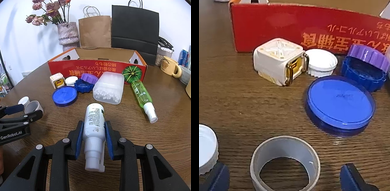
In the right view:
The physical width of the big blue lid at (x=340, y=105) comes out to 6.4cm.
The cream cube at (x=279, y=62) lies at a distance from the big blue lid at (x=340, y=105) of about 7.1cm.
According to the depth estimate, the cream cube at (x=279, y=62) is 18.1cm from the camera.
